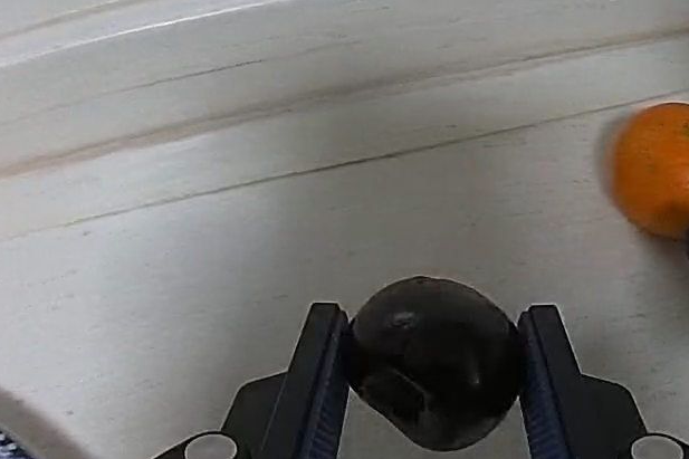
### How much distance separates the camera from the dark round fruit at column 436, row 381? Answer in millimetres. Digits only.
105

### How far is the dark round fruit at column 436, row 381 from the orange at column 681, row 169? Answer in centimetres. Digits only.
10.6

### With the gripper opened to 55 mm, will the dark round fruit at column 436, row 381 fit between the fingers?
Yes

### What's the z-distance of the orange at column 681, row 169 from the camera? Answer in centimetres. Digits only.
18.0

